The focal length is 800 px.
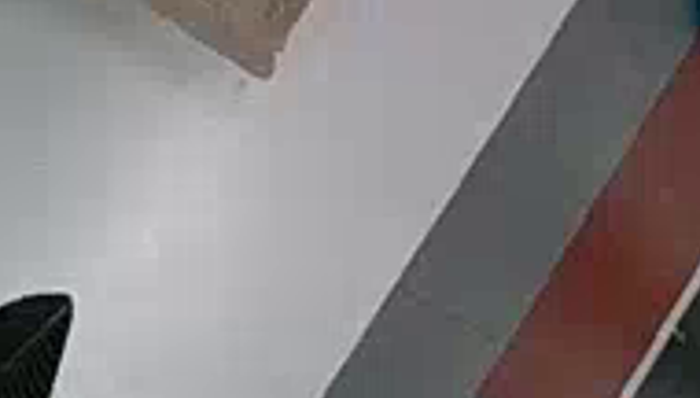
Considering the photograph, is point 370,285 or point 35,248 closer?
point 35,248

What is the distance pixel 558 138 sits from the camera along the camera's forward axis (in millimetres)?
1918

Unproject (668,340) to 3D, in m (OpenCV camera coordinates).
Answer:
(1.127, 0.497, 2.845)

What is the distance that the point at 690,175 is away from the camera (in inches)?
96.64

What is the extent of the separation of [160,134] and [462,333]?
1.742 m

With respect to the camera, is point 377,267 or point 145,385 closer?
point 145,385

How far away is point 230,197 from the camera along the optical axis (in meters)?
0.361

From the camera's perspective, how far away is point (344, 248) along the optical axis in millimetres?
416

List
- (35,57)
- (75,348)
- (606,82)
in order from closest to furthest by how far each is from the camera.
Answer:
(35,57) → (75,348) → (606,82)

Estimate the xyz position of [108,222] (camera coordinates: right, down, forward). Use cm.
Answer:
(-9.7, 0.9, 32.8)

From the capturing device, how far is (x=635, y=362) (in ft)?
8.997

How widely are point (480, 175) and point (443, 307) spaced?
336 mm

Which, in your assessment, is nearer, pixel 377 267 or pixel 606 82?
pixel 377 267

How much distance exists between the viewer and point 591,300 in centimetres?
236.7

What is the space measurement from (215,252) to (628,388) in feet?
8.880

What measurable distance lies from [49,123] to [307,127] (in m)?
0.117

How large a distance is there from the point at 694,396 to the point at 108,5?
3.397 meters

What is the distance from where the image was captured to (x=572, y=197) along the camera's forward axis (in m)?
2.068

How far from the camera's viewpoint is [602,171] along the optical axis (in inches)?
82.92

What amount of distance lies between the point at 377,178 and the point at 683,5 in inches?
74.72

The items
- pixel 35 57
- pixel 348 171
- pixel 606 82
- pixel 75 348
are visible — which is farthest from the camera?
pixel 606 82

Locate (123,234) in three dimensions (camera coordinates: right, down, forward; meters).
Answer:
(-0.093, 0.014, 0.334)

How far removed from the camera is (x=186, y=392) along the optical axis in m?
0.386
